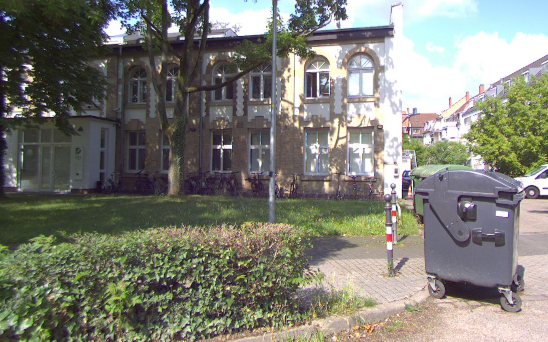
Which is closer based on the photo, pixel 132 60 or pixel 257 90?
pixel 257 90

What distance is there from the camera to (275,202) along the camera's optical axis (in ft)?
37.9

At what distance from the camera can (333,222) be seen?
827 centimetres

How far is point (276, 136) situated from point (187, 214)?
11.7 meters

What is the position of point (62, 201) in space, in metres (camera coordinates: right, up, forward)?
(-6.02, -0.84, 11.28)

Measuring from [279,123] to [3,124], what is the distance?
453 inches

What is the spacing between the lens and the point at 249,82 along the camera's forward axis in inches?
789

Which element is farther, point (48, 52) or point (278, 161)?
point (278, 161)

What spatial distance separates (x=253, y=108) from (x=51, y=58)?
923cm

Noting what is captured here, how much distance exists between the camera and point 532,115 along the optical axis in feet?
87.3

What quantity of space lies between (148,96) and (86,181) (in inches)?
216

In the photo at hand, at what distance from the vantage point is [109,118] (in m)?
20.7

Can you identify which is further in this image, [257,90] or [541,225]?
[257,90]

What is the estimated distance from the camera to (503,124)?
95.1 ft

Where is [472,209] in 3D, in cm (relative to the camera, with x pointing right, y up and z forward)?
(225, -42, 436)

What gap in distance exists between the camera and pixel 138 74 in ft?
73.0

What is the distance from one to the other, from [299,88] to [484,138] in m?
20.3

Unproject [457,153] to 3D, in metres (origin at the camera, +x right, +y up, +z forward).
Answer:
(34.95, 3.28, 72.98)

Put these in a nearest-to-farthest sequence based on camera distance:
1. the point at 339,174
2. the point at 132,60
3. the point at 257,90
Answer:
1. the point at 339,174
2. the point at 257,90
3. the point at 132,60

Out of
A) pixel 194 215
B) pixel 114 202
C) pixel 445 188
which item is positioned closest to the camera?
pixel 445 188

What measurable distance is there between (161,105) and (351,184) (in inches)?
434

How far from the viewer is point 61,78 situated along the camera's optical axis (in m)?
14.0

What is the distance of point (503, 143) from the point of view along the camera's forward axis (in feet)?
90.4
